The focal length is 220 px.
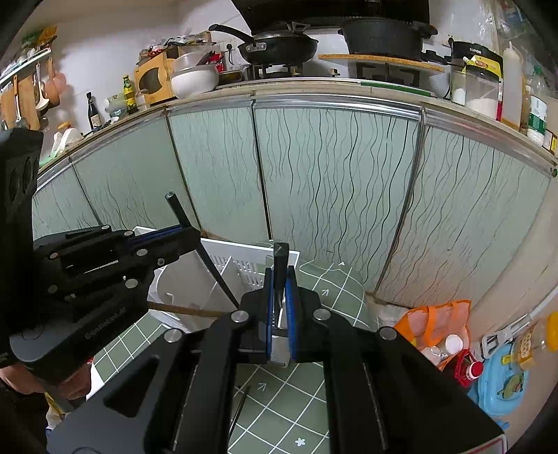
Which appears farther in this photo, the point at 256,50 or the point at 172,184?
the point at 172,184

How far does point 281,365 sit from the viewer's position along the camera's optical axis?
270mm

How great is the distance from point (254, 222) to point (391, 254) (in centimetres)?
52.6

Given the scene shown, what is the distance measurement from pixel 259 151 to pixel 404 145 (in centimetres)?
41.7

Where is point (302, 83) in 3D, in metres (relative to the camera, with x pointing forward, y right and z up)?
(0.446, 0.064, 0.346)

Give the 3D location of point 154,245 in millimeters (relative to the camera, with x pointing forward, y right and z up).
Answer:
(122, -78, -14)

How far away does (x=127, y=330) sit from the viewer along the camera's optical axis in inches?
12.41

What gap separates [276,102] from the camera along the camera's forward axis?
19.94 inches

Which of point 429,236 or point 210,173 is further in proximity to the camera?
point 210,173

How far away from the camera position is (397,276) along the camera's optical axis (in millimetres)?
613

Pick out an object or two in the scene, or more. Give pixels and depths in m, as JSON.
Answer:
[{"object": "green grid mat", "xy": [279, 394], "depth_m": 0.238}]

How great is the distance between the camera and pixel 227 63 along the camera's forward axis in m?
1.027

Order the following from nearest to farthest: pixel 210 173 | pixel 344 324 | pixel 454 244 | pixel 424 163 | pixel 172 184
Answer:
pixel 344 324 < pixel 424 163 < pixel 454 244 < pixel 210 173 < pixel 172 184

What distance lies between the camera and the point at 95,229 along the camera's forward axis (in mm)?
122

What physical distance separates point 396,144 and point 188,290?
1.632ft

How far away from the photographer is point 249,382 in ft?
0.842

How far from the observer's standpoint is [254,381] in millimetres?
257

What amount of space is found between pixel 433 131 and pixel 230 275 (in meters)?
0.479
